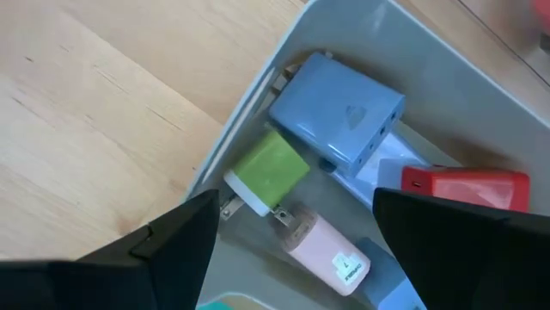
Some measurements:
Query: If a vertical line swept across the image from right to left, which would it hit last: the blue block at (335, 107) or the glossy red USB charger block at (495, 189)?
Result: the blue block
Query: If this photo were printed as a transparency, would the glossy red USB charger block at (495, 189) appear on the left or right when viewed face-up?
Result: right
